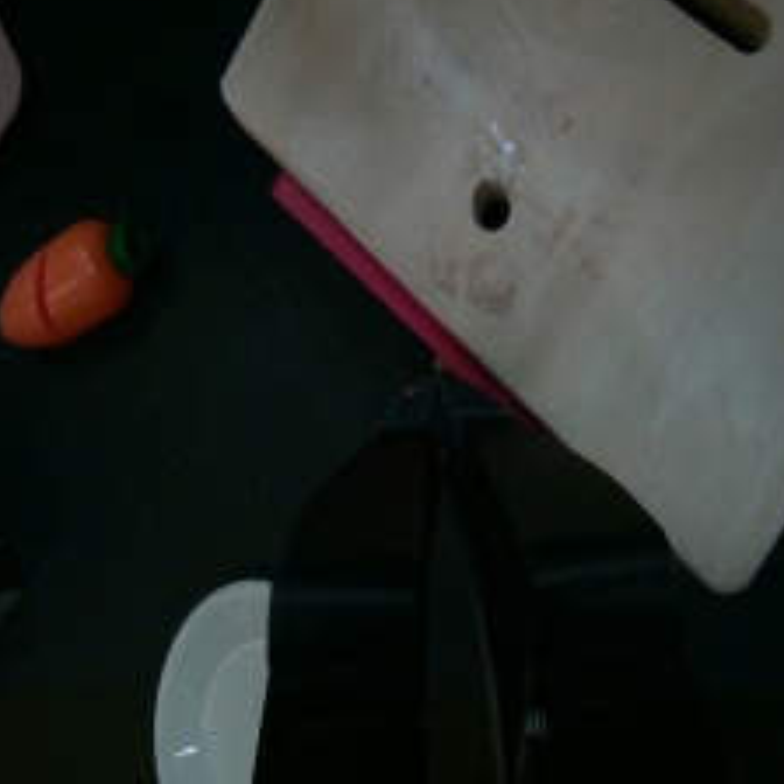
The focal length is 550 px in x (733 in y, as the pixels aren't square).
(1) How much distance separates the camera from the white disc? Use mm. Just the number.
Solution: 243
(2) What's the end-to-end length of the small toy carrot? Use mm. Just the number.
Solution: 77
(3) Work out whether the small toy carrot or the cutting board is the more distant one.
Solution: small toy carrot
